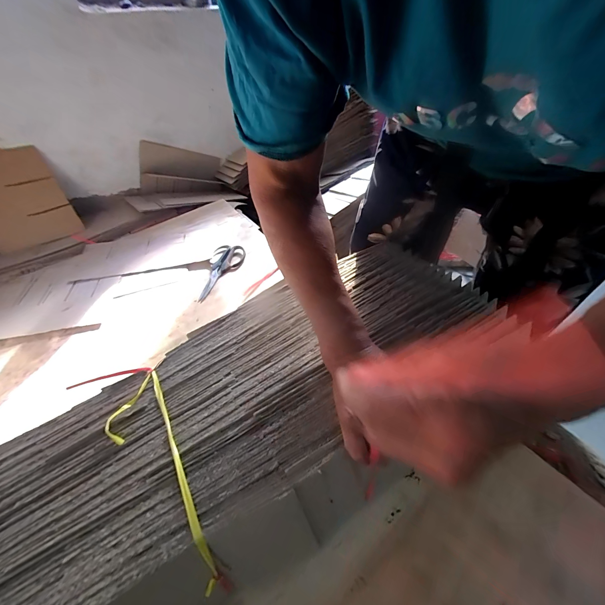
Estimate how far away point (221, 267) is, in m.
0.68
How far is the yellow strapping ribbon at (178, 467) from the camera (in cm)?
27.7
